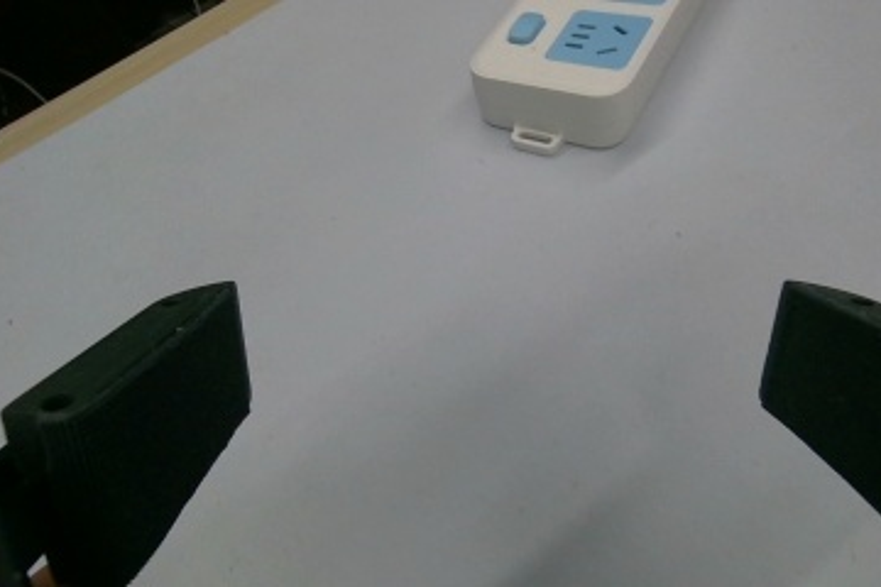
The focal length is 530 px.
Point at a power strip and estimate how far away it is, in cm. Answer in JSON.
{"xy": [571, 59], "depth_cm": 21.4}
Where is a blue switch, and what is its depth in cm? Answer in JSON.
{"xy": [527, 28], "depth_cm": 22.9}
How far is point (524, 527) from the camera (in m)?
0.153
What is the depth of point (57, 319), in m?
0.242
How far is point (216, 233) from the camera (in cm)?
24.9
